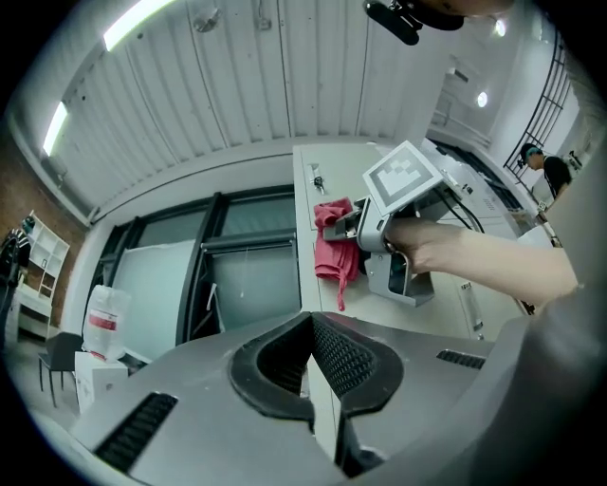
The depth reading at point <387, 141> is 1.3 m.
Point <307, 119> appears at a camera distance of 1.2 m.
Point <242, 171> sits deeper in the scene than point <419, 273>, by 1.2 m.
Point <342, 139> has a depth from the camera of 1.3 m.
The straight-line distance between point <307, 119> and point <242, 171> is 0.9 m.
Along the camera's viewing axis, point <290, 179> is 1.5 m out.
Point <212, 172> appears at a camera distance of 1.3 m.
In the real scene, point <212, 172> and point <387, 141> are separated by 2.0 m, point to point.
